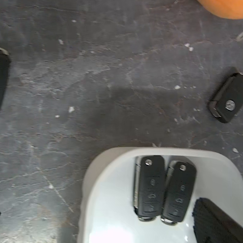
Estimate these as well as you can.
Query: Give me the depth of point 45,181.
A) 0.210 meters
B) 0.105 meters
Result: A
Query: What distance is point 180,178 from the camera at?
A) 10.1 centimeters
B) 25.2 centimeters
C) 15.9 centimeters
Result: B
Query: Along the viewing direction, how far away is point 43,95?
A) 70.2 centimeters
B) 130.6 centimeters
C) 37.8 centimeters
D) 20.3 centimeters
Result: D
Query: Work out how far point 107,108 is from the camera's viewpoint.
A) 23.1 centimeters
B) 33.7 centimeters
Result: A
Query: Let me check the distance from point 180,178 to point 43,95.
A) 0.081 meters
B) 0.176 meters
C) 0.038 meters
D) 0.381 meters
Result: B
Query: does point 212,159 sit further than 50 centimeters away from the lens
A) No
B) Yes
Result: A
